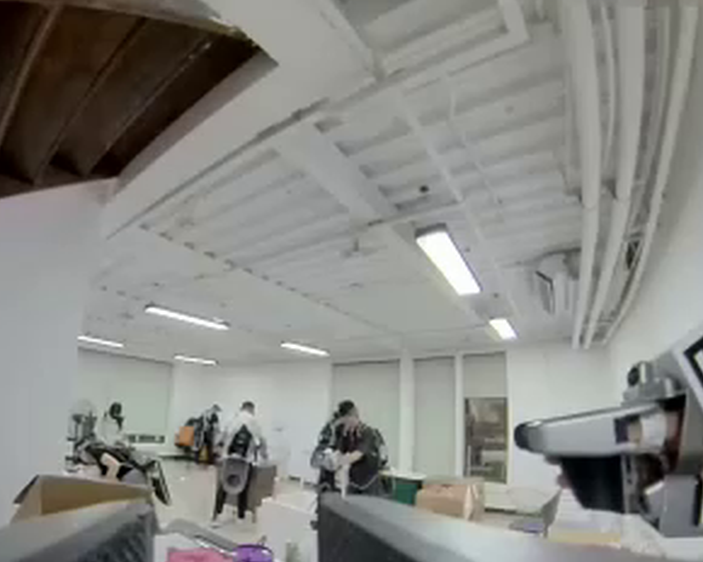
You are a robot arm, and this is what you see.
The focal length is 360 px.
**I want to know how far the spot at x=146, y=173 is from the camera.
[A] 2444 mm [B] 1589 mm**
B

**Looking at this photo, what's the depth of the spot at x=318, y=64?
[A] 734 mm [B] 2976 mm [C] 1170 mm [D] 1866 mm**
C

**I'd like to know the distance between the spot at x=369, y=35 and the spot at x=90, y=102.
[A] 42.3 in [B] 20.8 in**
A

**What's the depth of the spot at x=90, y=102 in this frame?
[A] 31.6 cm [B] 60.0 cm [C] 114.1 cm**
C

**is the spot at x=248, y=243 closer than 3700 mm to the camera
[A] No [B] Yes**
B

